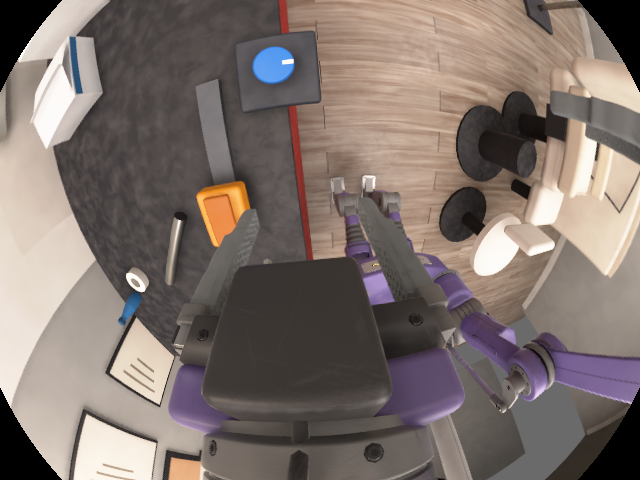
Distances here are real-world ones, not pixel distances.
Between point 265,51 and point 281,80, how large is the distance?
0.201 ft

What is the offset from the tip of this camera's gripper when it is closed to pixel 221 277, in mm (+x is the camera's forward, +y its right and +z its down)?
(-71, -39, 41)

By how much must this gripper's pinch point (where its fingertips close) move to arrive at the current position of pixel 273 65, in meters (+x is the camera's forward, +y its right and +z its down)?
(0.084, -0.064, -0.254)

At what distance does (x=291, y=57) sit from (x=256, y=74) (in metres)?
0.06

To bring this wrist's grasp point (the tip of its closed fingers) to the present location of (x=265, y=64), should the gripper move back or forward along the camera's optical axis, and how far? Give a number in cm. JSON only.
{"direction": "forward", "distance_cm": 8.1}

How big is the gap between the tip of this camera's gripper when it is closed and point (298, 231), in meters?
0.34

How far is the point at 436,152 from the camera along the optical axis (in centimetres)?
118.9

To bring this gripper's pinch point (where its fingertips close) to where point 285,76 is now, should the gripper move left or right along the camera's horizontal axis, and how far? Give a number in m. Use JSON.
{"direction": "left", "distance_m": 0.045}

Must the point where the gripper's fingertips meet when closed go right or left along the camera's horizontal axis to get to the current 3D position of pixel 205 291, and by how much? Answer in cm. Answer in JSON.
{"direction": "left", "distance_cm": 4.3}

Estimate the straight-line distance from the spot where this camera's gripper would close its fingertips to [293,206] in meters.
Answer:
0.31

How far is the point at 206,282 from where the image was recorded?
92 mm

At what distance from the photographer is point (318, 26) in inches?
29.51

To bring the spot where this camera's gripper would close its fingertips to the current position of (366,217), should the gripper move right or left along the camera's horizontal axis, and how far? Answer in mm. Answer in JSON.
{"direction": "right", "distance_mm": 42}

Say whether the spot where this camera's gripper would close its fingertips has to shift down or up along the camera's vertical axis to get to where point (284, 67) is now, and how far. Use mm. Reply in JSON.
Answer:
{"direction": "up", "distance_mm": 250}

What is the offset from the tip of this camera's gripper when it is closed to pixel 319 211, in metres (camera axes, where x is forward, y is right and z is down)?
(1.231, 0.007, -0.167)

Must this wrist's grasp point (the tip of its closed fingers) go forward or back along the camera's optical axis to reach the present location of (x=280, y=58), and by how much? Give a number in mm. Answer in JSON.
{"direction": "forward", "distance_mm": 78}

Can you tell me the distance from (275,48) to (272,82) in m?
0.06

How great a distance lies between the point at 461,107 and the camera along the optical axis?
100.3 cm

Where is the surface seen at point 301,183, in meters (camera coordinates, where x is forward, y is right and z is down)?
(0.942, -0.084, -0.258)

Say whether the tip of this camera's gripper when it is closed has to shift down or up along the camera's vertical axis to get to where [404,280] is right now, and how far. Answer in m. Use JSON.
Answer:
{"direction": "down", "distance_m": 0.040}
